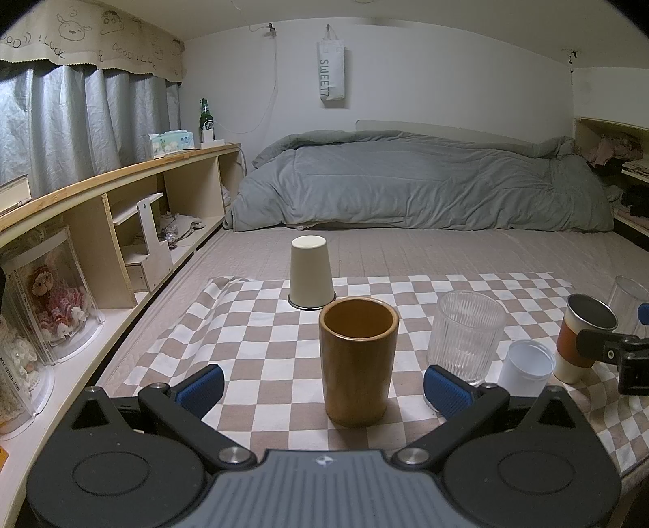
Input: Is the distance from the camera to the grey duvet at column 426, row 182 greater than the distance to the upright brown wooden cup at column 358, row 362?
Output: Yes
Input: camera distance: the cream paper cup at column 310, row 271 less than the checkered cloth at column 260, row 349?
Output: No
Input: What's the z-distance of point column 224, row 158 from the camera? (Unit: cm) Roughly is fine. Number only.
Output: 134
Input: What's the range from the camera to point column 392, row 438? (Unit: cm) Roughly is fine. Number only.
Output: 28
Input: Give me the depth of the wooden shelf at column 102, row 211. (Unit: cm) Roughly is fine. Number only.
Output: 45
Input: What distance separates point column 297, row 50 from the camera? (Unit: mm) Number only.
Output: 1087
